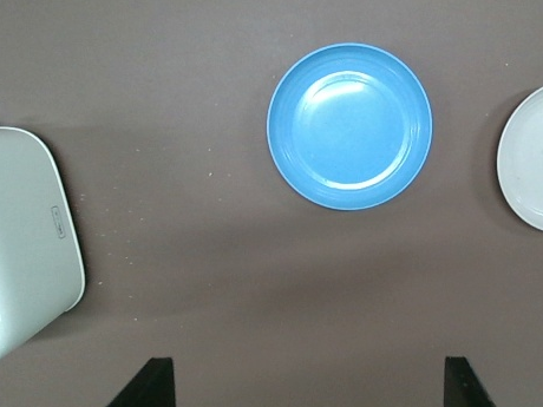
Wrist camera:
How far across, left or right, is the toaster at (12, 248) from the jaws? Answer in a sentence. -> Seen from the wrist camera, the toaster at (12, 248) is offset from the fingertips by 0.303 m to the left.
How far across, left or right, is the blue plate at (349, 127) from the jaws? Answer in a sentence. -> The left/right displacement of the blue plate at (349, 127) relative to the tool tip is 0.021 m to the right.
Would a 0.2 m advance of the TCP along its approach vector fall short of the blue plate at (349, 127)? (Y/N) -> Y
